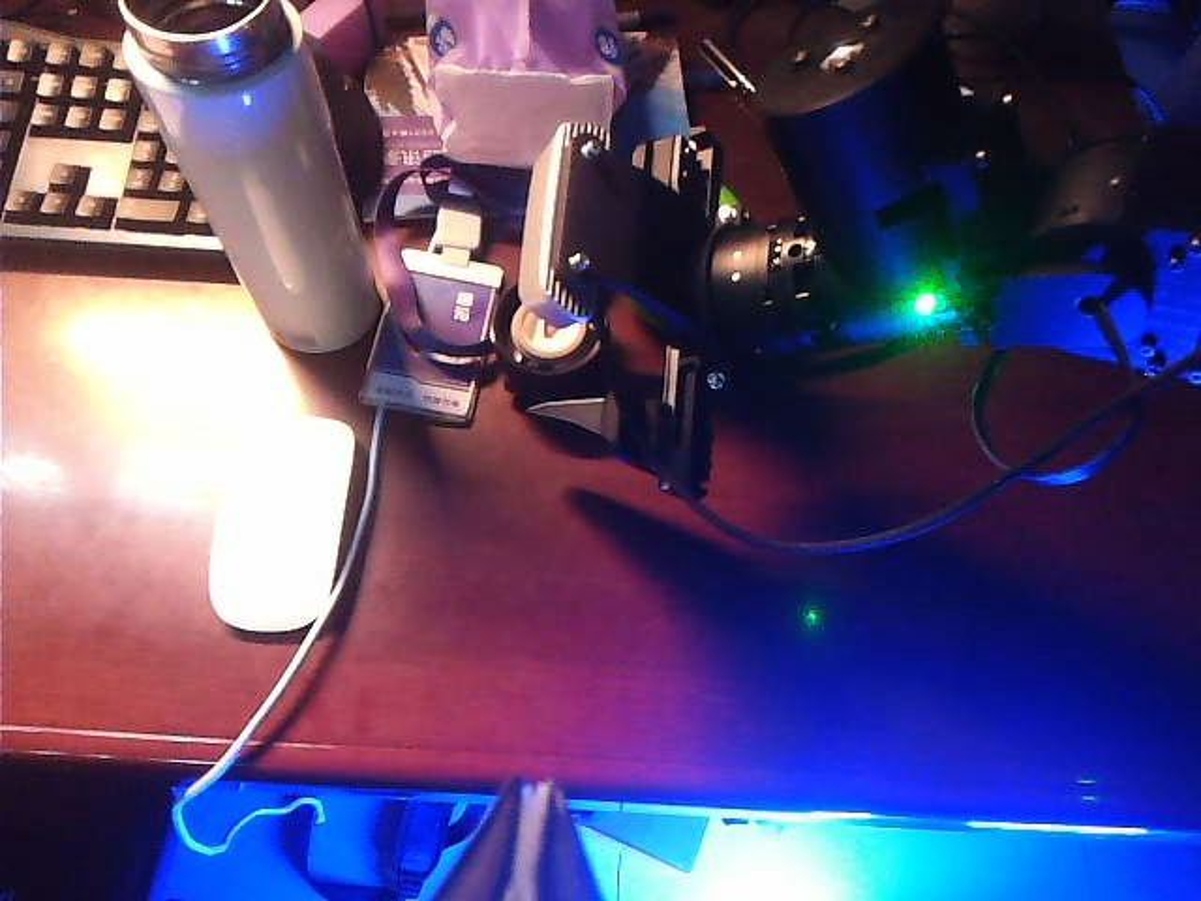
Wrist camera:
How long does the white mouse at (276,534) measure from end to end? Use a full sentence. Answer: In the real world, the longest dimension of the white mouse at (276,534) is about 11.1 cm.
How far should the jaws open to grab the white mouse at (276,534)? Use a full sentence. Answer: Side to side, the width of the white mouse at (276,534) is about 6.1 cm.
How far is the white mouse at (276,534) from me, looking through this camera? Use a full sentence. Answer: From the lens, the white mouse at (276,534) is about 41.7 cm away.
